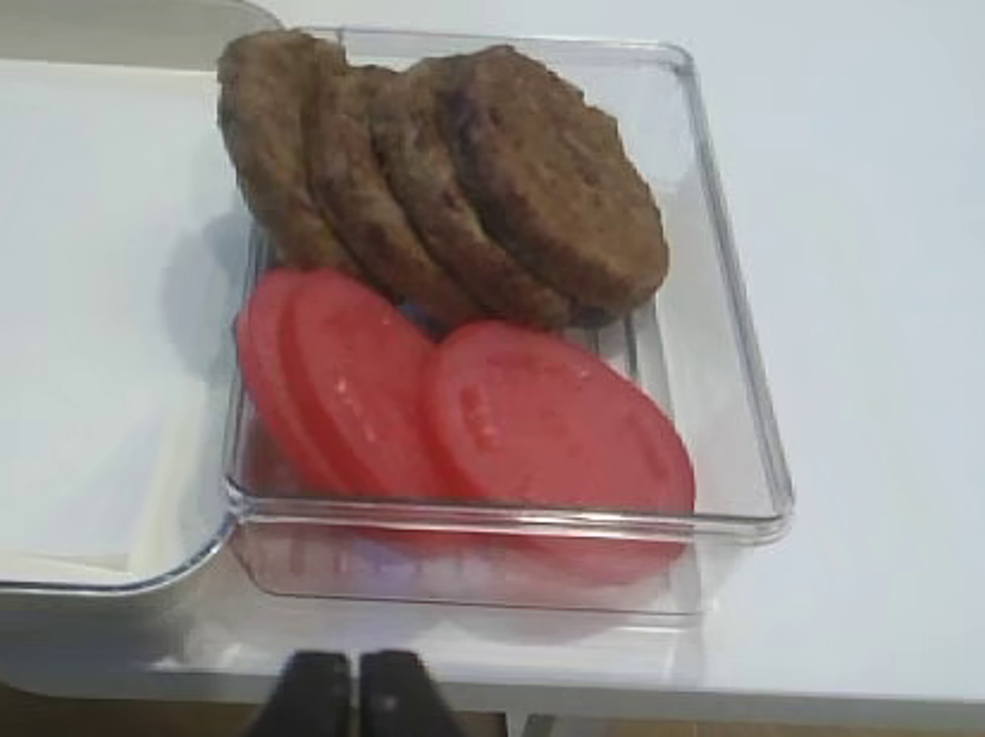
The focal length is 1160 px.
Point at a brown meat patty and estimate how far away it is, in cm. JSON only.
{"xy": [556, 189], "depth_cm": 33.7}
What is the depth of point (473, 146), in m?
0.320
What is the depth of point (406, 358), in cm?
31.4
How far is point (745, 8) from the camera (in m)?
0.480
